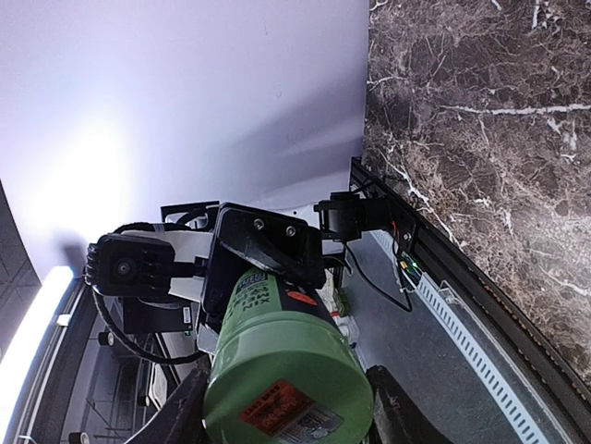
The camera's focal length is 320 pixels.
Given point (24, 224) and point (391, 16), the farther one from the lens is point (24, 224).
Point (117, 410) sits 150.2 inches from the camera.
The depth of point (215, 291) is 7.8 inches.
